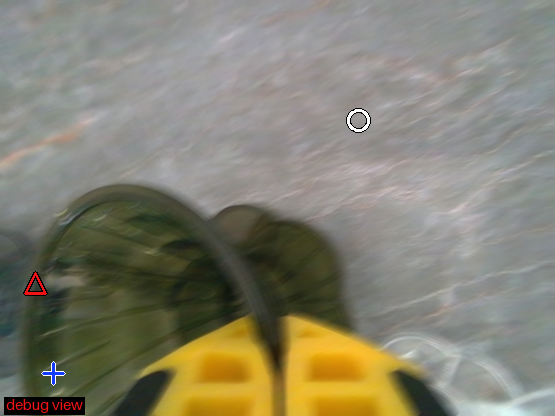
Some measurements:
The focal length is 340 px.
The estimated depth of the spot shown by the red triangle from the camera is 4.7 inches.
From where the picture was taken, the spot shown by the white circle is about 7.6 inches away.
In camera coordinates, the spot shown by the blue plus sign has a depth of 4.9 inches.
